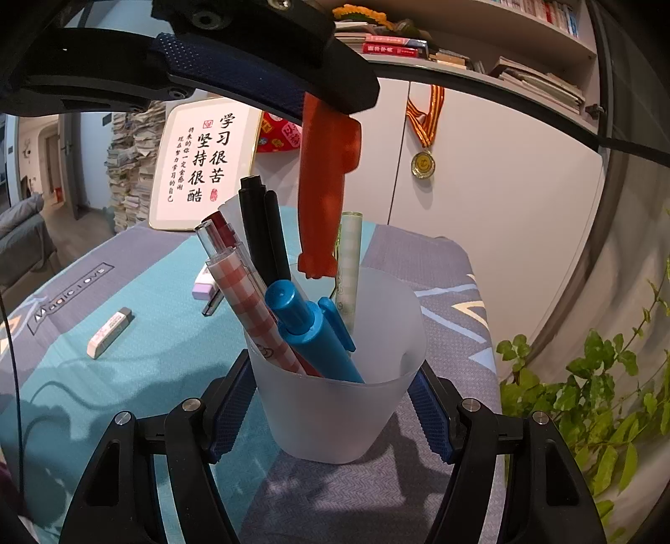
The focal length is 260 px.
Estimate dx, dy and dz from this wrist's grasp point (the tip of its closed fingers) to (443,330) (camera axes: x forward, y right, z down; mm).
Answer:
(102, 105, 6)

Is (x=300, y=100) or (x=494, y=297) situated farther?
(x=494, y=297)

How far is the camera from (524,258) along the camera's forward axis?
1.679 feet

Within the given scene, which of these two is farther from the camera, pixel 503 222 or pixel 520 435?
pixel 503 222

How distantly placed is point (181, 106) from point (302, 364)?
1.619 ft

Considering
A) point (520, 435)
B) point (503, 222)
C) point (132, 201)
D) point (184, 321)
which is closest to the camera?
point (520, 435)

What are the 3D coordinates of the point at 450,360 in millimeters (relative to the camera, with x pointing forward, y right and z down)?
(199, 101, 64)

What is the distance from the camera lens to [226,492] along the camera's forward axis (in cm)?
9.9

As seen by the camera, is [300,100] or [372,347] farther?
[372,347]

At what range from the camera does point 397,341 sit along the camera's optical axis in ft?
0.409

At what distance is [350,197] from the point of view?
61.7 centimetres

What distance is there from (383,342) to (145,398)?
6.70 inches

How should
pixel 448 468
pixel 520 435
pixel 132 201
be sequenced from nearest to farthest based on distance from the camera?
pixel 520 435 < pixel 448 468 < pixel 132 201

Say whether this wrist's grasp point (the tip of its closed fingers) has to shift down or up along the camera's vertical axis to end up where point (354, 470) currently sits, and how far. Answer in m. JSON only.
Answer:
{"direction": "down", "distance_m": 0.070}

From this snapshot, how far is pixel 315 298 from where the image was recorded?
0.128 m

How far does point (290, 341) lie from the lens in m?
0.079

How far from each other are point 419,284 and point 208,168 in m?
0.353

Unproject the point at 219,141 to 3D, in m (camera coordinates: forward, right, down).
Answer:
(0.337, -0.181, -0.230)

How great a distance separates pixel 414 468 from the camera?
123mm

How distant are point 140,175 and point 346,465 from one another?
54.56 inches

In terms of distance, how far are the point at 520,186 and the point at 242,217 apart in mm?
612

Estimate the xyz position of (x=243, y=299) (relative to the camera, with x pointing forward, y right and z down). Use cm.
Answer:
(7.4, -2.7, 0.4)

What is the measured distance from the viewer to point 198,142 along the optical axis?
0.335m

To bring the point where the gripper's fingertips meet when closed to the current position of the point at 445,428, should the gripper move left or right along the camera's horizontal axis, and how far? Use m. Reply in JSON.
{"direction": "right", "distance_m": 0.034}

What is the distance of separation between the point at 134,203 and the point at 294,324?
1.494 meters

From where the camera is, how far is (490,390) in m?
0.172

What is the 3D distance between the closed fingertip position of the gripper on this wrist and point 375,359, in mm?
24
